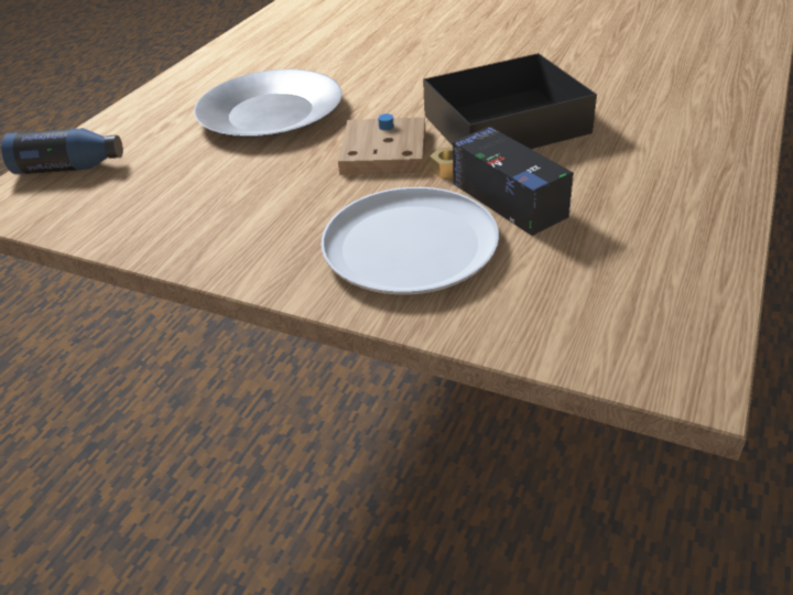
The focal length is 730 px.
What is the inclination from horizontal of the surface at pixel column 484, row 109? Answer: Approximately 0 degrees.
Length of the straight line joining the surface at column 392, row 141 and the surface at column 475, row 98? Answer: Approximately 17.3cm.
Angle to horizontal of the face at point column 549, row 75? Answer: Approximately 90 degrees.
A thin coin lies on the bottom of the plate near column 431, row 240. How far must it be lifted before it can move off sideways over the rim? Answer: Approximately 1.3cm.
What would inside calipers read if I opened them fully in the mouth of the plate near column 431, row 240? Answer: Approximately 18.3cm.
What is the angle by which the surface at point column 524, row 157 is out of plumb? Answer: Approximately 90 degrees.
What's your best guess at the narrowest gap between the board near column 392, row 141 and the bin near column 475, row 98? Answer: Approximately 1.4cm.
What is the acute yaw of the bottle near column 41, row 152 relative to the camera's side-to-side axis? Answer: Approximately 1 degree.
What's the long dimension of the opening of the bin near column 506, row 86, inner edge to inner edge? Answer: Approximately 17.1cm.
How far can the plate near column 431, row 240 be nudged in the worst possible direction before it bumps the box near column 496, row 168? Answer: Approximately 1.7cm.
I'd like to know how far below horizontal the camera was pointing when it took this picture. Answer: Approximately 40 degrees.
